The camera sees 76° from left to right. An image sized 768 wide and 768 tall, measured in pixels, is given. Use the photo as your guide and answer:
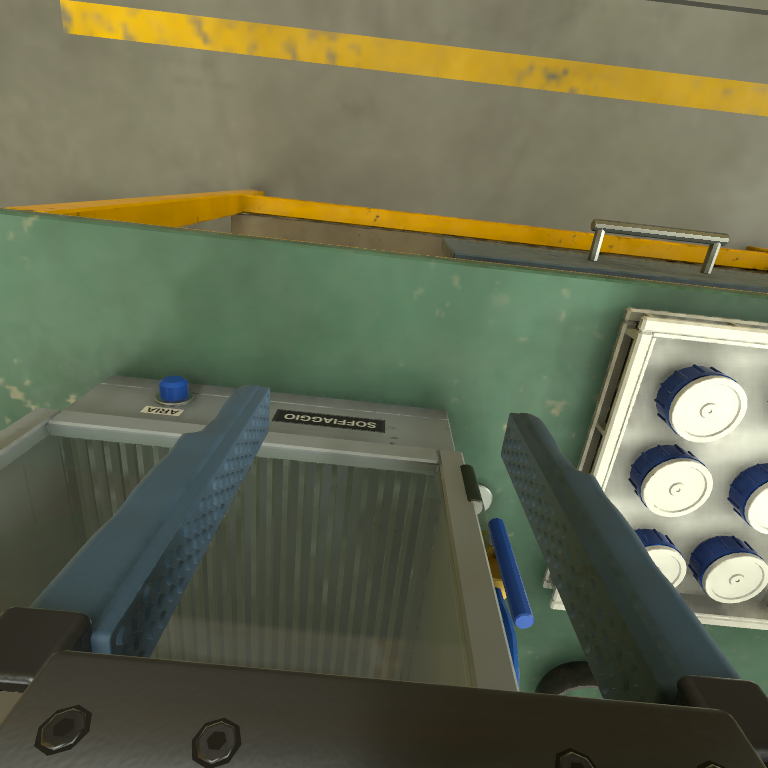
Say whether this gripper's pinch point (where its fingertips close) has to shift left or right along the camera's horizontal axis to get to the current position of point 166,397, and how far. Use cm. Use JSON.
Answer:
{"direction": "left", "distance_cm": 17.5}

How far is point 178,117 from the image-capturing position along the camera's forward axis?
1118mm

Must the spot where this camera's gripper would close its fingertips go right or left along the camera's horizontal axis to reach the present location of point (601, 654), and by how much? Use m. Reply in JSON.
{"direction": "right", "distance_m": 0.039}

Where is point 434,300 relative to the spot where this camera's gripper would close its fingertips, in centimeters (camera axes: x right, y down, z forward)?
(4.0, -8.2, 23.2)

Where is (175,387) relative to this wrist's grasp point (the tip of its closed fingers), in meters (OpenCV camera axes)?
(-0.167, -0.010, 0.220)

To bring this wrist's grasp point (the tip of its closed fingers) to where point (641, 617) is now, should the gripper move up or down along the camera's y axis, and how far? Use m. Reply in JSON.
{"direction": "down", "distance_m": 0.028}

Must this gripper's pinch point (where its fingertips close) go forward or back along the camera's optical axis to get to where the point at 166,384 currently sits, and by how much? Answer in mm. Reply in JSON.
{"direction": "forward", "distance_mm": 220}

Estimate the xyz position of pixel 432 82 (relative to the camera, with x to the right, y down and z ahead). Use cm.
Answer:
(10.8, -66.9, 107.9)

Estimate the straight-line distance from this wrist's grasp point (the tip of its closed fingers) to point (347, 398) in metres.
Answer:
0.271

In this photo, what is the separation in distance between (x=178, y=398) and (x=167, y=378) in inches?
0.75

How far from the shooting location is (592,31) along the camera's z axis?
1.036 meters

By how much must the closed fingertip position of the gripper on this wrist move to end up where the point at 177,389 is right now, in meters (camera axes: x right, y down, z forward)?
(-0.166, -0.009, 0.221)

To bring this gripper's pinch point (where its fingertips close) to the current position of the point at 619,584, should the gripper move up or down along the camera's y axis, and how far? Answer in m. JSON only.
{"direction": "down", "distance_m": 0.025}

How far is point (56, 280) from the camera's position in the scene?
0.401 m

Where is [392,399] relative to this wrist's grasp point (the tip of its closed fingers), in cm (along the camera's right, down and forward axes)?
(0.6, 0.1, 26.8)

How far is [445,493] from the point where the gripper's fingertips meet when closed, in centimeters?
14.5

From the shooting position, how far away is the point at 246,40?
3.465 feet

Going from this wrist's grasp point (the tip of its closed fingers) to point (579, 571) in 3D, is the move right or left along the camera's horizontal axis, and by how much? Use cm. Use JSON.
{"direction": "right", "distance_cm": 4.0}

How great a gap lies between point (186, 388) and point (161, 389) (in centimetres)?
1.9

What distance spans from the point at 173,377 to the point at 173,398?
19 millimetres
